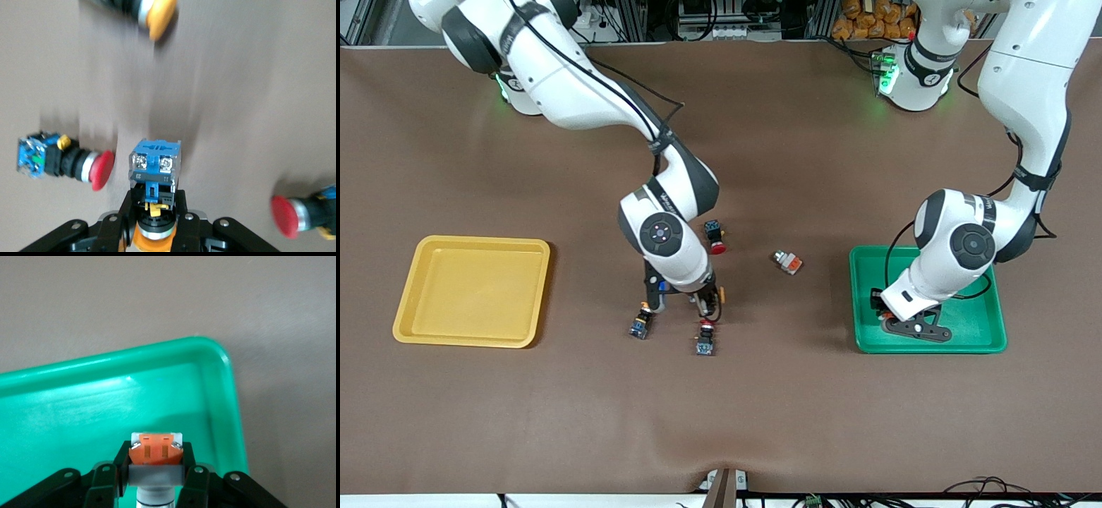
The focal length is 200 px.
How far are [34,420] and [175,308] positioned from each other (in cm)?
17.2

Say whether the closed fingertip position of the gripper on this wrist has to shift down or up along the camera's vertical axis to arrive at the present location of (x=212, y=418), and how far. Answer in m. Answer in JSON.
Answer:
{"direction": "up", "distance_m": 0.029}

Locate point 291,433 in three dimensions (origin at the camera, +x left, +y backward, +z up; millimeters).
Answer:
(-122, -202, -49)

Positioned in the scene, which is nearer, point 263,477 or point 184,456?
point 184,456

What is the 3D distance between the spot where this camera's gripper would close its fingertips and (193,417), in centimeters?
5.6

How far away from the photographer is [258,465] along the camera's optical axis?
204 mm

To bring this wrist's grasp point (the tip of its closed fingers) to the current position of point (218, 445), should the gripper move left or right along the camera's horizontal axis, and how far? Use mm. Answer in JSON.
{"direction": "right", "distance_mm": 57}

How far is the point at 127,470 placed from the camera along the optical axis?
5.37 inches

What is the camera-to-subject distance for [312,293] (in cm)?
19.1

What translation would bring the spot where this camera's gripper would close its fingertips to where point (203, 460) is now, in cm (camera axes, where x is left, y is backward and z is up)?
(-4.4, -3.8, -1.4)

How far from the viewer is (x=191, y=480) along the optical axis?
10.4 cm

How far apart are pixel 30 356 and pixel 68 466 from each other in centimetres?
11.3

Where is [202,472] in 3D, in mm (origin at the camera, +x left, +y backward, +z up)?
(-18, -114, -50)

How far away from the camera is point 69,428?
19.6 cm

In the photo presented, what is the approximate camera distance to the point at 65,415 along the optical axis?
0.641 feet

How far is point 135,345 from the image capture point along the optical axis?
191mm

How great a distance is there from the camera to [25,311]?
187 mm

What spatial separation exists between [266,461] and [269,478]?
18 millimetres

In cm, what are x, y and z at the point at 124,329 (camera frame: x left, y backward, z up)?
(4.3, -19.0, 5.1)

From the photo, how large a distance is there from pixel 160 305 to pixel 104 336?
0.196ft

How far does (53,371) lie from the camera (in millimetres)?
167

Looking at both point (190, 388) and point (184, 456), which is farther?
point (190, 388)

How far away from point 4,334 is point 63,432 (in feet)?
0.353

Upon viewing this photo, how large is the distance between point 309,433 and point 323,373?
6.1cm

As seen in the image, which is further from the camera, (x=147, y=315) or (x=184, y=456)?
(x=147, y=315)
